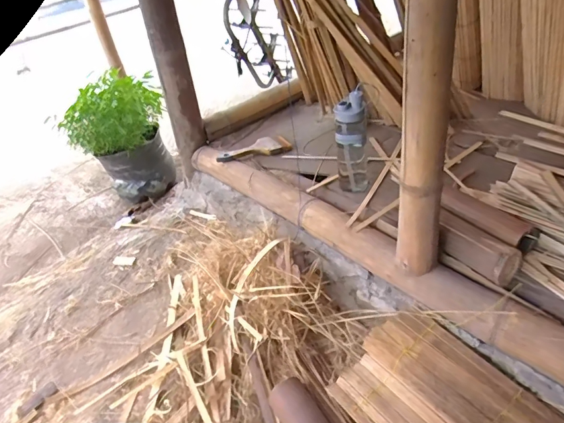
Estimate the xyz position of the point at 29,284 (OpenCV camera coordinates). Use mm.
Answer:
(-738, 214, 1207)

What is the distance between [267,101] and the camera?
1354 millimetres

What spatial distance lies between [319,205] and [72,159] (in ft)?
4.59

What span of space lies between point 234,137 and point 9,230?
0.89 m

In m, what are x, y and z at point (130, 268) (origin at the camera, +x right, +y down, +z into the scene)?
(-0.419, 0.158, 1.134)

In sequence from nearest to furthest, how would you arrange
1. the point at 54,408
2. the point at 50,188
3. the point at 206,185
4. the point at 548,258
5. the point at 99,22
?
the point at 548,258
the point at 54,408
the point at 206,185
the point at 50,188
the point at 99,22

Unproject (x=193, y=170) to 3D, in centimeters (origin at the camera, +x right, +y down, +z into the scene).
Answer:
(-27.7, -13.1, 128.5)

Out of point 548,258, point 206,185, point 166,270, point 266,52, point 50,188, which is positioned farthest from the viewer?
point 50,188

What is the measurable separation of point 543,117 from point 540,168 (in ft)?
1.44

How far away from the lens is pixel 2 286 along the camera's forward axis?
4.038 ft

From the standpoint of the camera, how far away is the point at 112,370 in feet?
2.96

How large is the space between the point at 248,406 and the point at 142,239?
2.091 feet

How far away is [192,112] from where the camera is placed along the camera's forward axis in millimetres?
1184

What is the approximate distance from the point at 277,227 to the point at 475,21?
817 millimetres

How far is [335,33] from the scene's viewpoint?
1.02 meters

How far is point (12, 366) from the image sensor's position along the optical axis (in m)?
0.94

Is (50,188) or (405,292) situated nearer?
(405,292)

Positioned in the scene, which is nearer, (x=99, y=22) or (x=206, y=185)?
(x=206, y=185)

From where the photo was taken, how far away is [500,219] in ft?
2.46

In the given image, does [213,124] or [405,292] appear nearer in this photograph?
[405,292]

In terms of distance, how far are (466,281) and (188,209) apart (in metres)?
0.86

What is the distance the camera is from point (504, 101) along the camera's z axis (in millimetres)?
1199

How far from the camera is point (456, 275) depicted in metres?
0.74
